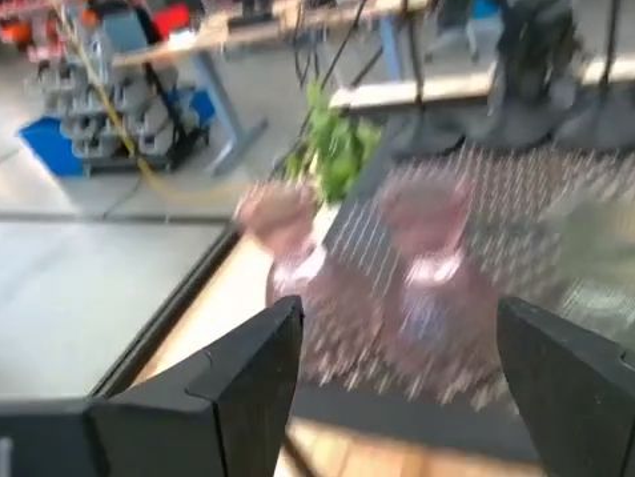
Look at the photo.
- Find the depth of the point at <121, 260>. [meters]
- 2.350 m
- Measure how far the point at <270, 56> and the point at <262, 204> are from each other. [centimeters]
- 490.8 cm
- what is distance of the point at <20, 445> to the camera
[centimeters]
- 3.8 cm
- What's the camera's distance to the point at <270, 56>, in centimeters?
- 468.7 cm
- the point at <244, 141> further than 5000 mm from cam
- Nope
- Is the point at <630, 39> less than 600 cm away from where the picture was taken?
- Yep
